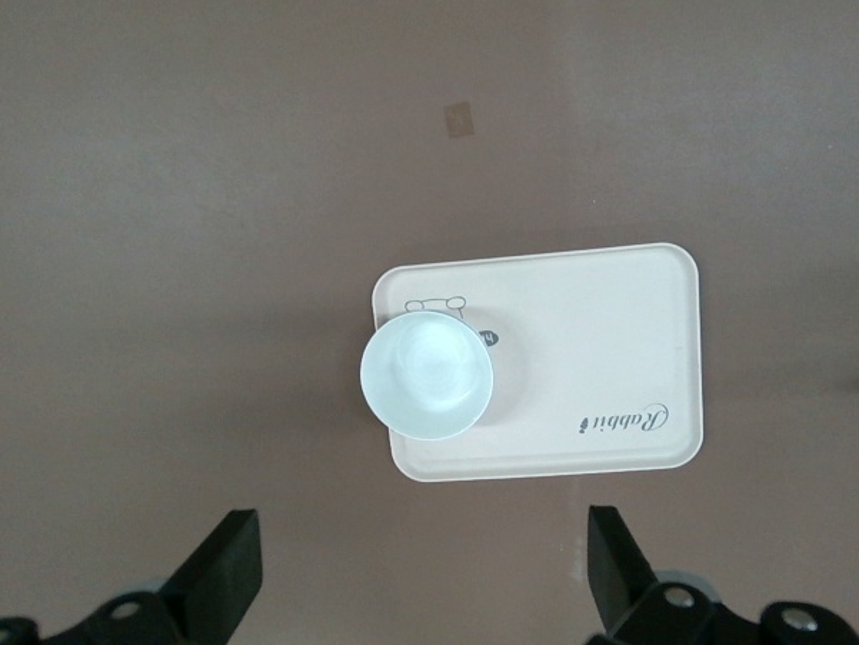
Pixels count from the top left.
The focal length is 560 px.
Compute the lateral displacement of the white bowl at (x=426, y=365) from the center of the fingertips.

2.4 cm to the left

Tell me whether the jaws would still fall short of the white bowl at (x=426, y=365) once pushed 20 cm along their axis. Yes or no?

yes

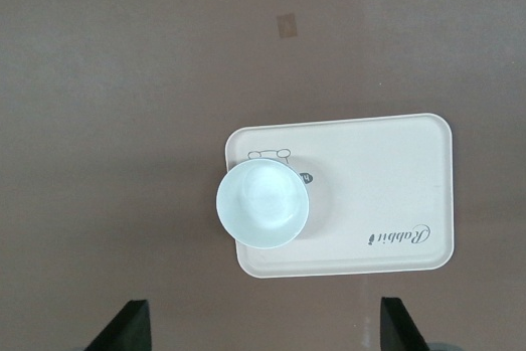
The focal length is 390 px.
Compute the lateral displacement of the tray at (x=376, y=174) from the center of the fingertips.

12.7 cm to the right

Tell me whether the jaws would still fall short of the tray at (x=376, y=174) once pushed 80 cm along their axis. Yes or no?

no

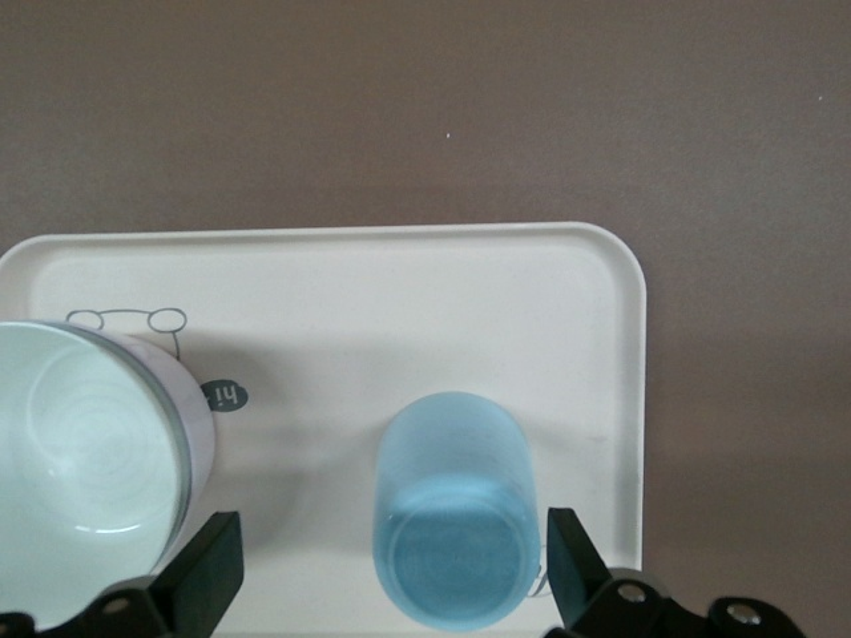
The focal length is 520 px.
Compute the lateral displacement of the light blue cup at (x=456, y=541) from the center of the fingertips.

1.8 cm to the right

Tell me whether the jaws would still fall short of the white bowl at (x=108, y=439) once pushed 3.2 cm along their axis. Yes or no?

yes

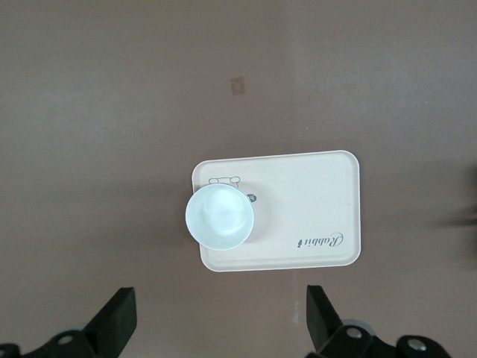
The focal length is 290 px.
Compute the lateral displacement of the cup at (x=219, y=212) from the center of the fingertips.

3.0 cm to the left

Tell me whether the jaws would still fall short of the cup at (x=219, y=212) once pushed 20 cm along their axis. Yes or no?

yes

